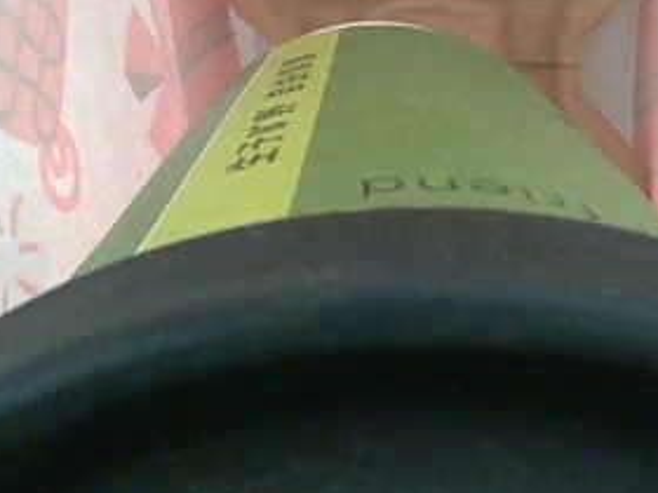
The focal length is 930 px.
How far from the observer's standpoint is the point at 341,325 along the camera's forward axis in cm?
4.8

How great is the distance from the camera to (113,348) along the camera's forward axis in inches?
1.95

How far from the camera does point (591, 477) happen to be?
4.9cm

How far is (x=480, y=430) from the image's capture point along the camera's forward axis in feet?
0.167

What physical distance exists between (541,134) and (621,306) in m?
0.043

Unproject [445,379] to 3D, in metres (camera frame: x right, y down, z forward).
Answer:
(0.007, 0.008, 0.053)

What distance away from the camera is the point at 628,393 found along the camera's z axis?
0.054 meters

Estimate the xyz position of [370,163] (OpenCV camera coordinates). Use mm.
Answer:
(3, -6, 70)

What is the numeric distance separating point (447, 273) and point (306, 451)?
0.013m

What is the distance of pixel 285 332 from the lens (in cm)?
4.8

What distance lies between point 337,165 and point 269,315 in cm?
2.5

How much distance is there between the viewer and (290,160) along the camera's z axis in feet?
0.244

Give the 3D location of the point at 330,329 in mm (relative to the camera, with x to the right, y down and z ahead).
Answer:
(0, 4, 48)

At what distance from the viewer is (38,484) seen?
5.7 centimetres

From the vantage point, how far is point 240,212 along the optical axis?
66mm

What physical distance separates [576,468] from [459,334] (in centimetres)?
1.0
